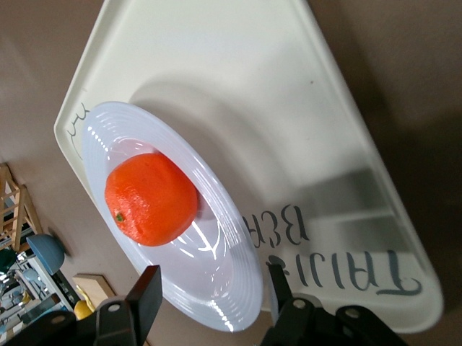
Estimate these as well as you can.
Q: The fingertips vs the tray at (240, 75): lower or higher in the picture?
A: Lower.
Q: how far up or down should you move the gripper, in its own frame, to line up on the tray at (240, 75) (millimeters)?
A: 117 millimeters up.
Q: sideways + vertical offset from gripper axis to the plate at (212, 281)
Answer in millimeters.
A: 8 millimeters to the left / 55 millimeters down.
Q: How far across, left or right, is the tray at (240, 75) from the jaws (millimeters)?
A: 15 millimeters to the right.
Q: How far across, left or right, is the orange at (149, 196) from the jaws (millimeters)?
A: 47 millimeters to the left.
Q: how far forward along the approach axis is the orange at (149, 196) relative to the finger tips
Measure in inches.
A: ~1.5 inches.
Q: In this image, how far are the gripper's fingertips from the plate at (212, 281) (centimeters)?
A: ~11.2 centimeters.
